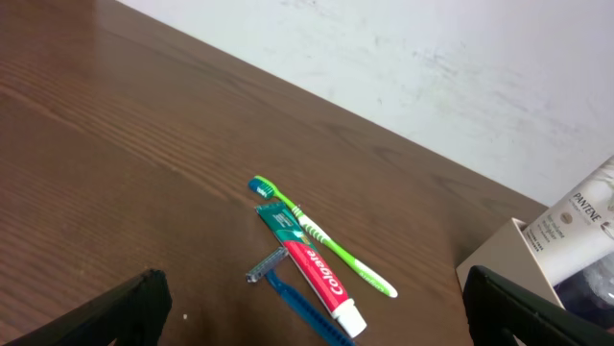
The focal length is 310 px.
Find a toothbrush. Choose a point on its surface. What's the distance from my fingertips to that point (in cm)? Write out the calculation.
Where the fingertips would meet: at (306, 284), depth ≈ 9.5 cm
Toothbrush: at (261, 185), depth ≈ 33.2 cm
Forward = object depth - fingertip depth = 33.2 - 9.5 = 23.7 cm
Right of the fingertips ≈ -5.0 cm
Down from the fingertips ≈ -2.1 cm
Total distance = sqrt(forward^2 + right^2 + down^2) = sqrt(23.7^2 + (-5.0)^2 + (-2.1)^2) = 24.3 cm
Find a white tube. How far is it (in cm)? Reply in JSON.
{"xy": [570, 234], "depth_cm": 25.5}
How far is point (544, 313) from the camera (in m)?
0.065
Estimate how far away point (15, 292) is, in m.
0.190
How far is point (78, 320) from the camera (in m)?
0.065
